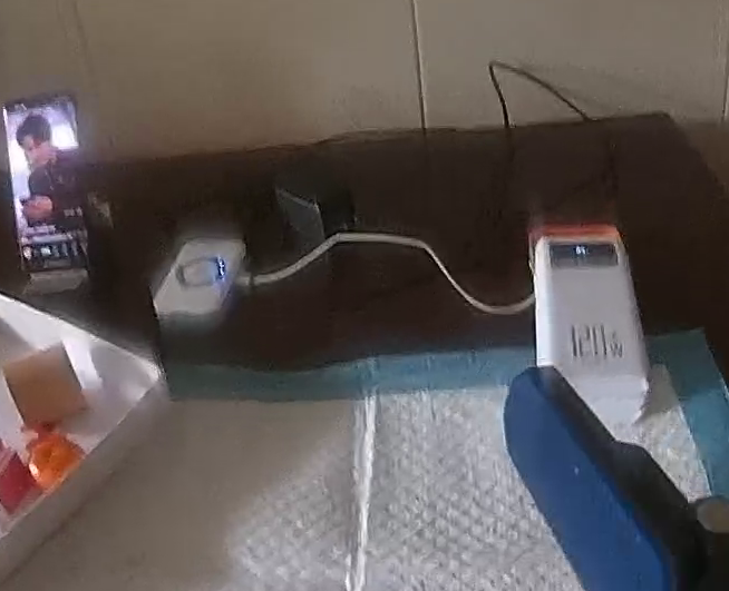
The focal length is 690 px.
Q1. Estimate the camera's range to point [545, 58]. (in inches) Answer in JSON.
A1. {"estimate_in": 28.7}

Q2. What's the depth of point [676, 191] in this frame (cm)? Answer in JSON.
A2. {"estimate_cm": 60.9}

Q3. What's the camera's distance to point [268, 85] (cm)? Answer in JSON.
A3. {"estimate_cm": 75.8}

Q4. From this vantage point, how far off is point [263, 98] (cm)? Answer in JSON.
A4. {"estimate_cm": 76.9}

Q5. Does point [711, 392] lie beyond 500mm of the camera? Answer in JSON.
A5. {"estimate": false}

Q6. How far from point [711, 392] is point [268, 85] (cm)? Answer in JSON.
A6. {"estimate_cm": 57.7}

